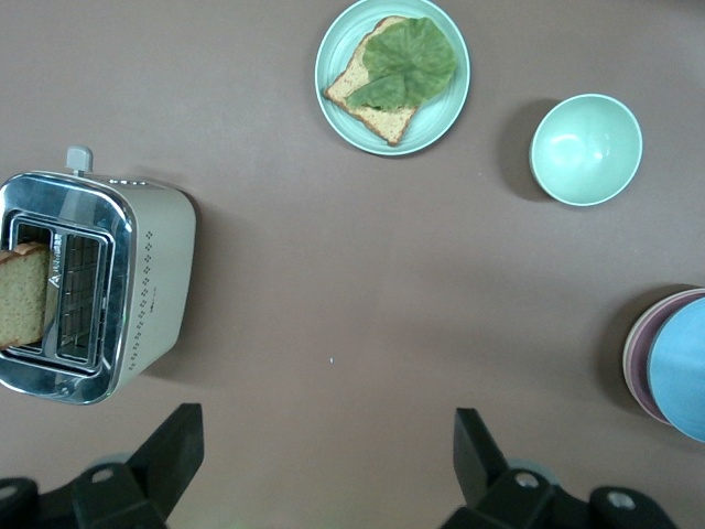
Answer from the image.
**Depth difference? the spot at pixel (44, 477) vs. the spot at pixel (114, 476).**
The spot at pixel (44, 477) is 577 mm farther back.

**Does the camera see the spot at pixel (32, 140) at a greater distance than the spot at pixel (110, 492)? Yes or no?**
Yes

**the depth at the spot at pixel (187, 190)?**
The camera is 601 mm from the spot at pixel (187, 190).

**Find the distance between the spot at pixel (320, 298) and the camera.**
That's 619 mm.

